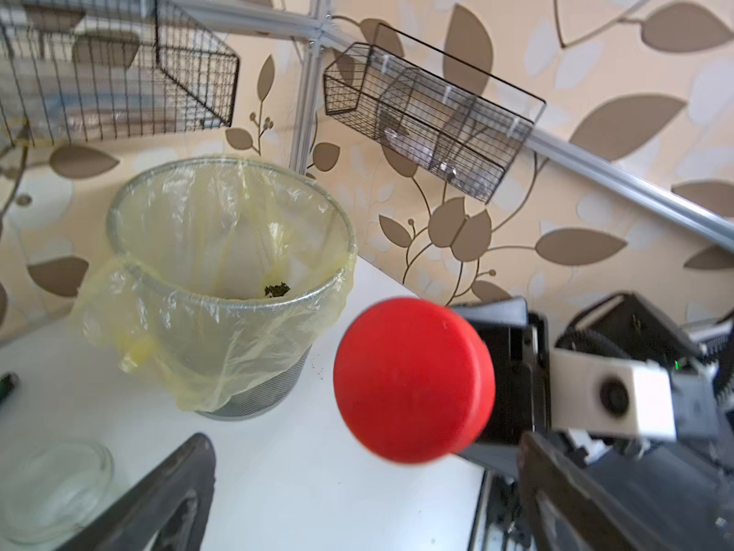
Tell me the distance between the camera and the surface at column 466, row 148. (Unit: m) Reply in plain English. The surface at column 466, row 148 has a depth from the camera of 0.521 meters.
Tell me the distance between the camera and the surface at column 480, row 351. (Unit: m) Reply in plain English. The surface at column 480, row 351 has a depth from the camera of 0.127 meters.
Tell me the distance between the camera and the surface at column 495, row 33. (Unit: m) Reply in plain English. The surface at column 495, row 33 has a depth from the camera of 0.545 meters.
